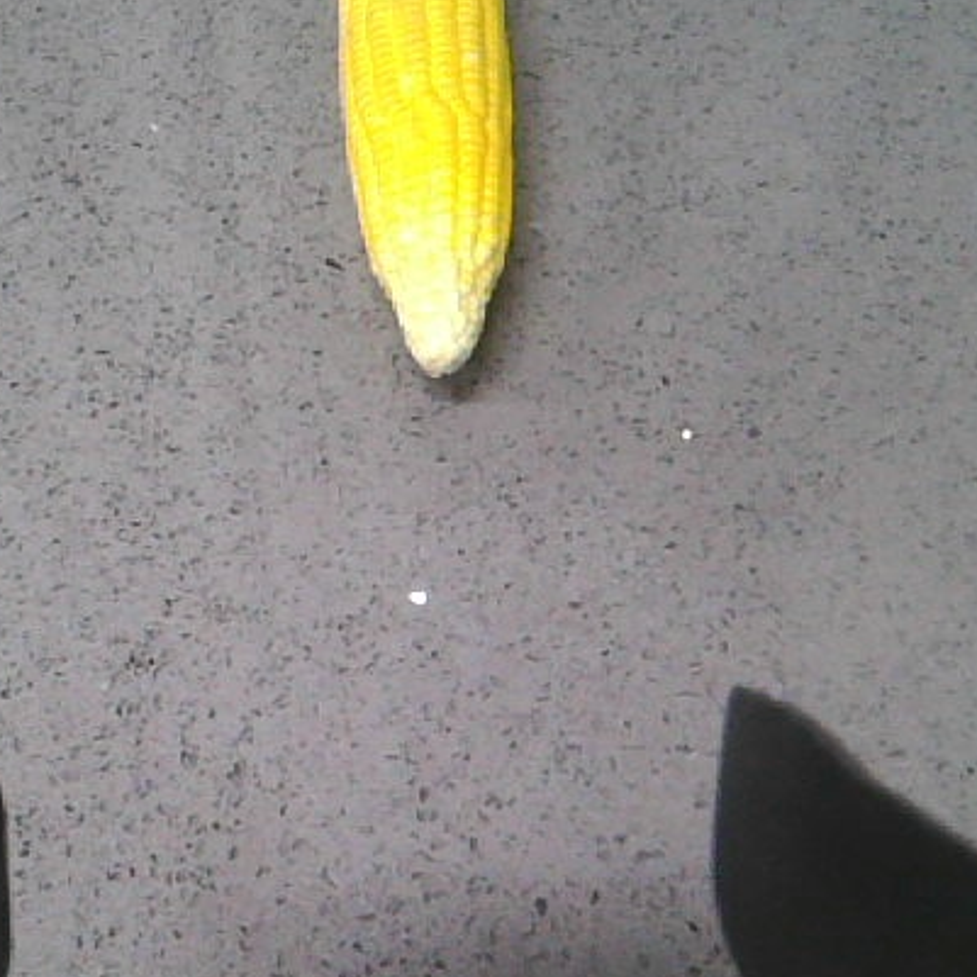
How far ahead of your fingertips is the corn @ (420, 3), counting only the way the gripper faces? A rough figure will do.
27 cm
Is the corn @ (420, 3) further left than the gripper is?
nope
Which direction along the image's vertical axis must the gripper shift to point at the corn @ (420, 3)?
up
